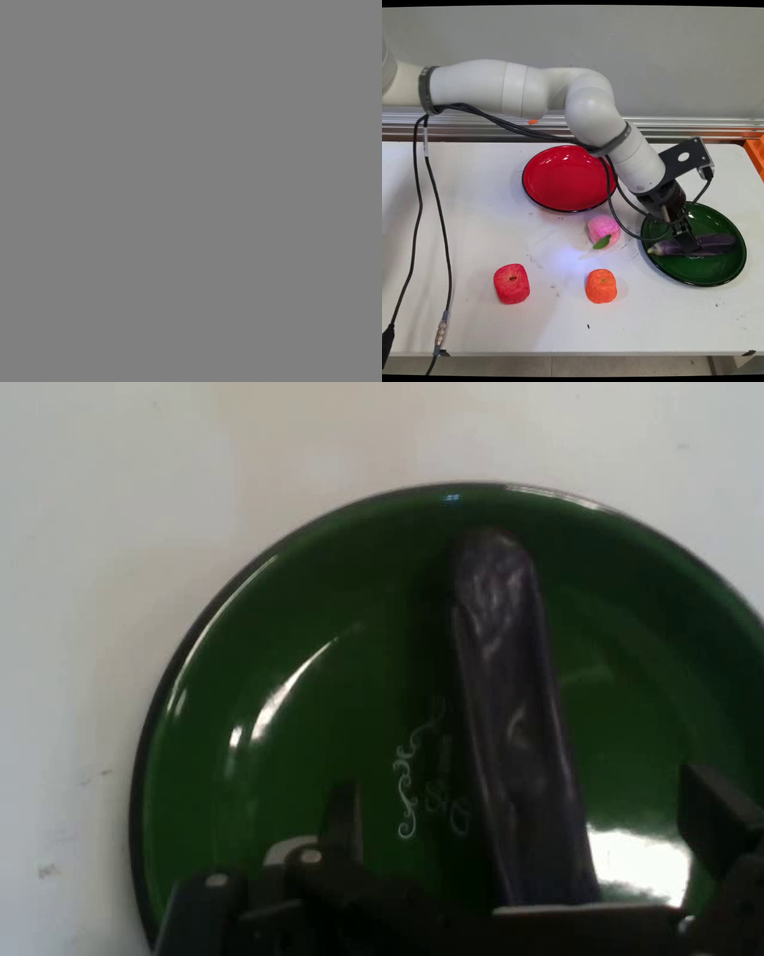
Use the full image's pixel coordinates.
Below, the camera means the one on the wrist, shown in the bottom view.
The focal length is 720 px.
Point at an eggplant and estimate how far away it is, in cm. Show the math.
Location: (514, 742)
Endpoints: (470, 729), (558, 712)
Span in pixels = √((558 - 470)² + (729 - 712)²) = 90 px
Actual span ≈ 2.8 cm
Depth = focal length × actual span / span in pixels = 720 × 2.8 / 90 = 22.4 cm
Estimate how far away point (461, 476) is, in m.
0.30
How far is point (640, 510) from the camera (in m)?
0.30
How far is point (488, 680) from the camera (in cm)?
22.7
